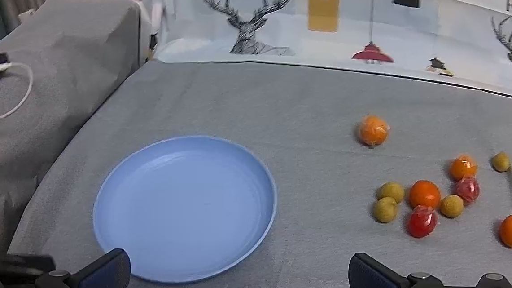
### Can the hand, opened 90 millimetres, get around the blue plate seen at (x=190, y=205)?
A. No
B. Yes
A

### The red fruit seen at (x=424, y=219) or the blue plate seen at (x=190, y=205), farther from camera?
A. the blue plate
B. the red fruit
A

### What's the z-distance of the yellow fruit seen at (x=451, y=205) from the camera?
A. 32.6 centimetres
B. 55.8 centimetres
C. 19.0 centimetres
A

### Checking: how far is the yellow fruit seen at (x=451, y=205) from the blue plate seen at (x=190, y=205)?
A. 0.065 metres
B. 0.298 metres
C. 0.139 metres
B

